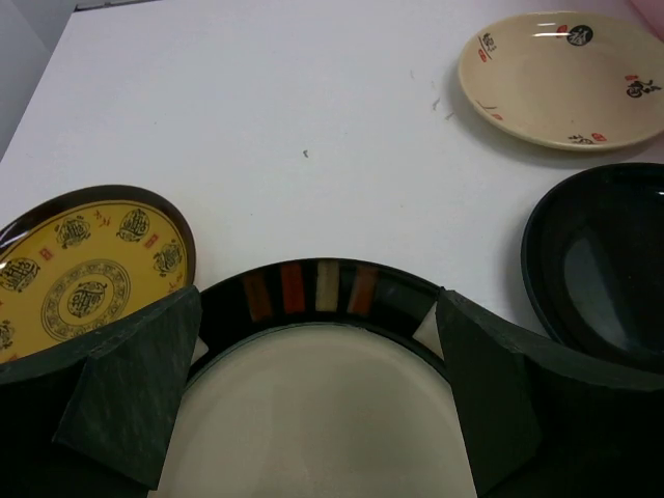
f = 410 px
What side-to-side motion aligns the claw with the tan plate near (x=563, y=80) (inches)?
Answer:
It's 7.1 in to the right.
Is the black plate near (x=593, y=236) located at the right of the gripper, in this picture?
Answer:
yes
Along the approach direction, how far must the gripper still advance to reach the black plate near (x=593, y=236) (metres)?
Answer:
Around 0.071 m forward.
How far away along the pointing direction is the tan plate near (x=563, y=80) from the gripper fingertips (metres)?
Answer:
0.209 m ahead.
